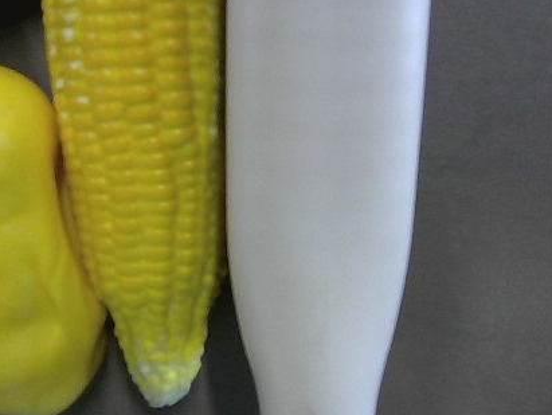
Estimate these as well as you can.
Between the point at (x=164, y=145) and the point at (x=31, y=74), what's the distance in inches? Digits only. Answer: 3
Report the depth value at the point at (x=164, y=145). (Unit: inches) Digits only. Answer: 5
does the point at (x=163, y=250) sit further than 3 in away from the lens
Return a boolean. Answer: true
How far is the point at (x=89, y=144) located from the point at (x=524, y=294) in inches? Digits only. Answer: 5
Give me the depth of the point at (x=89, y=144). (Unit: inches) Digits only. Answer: 6
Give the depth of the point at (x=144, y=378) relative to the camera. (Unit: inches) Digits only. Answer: 6
